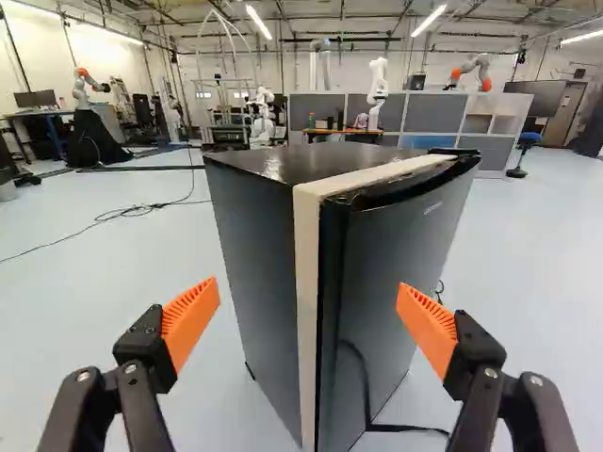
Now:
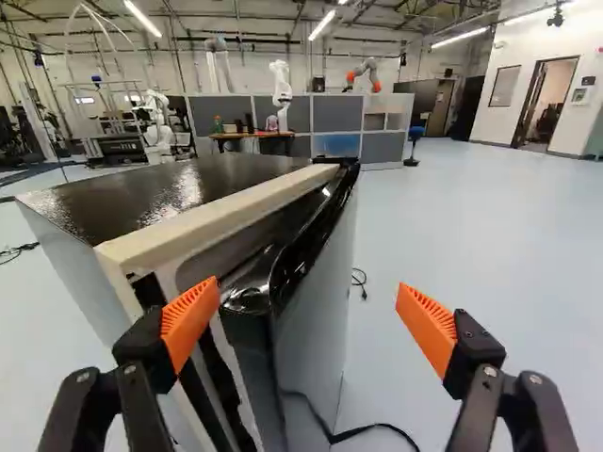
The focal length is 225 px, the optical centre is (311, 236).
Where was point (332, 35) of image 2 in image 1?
[438, 30]
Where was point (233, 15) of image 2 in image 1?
[338, 15]
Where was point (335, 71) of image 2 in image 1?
[438, 68]
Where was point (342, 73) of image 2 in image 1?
[445, 71]
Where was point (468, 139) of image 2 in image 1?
[597, 155]
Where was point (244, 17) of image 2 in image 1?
[349, 16]
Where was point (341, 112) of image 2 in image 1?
[438, 112]
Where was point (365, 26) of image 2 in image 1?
[478, 20]
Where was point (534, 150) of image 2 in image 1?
out of view
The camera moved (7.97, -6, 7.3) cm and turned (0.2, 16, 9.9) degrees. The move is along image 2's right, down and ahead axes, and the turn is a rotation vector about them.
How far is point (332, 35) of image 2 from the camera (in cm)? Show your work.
Same point in image 1: (438, 30)
Lens distortion: too large to triangulate
Depth ≈ 703.6 cm
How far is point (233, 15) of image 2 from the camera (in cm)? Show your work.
Same point in image 1: (338, 15)
Lens distortion: too large to triangulate
Depth ≈ 627.4 cm
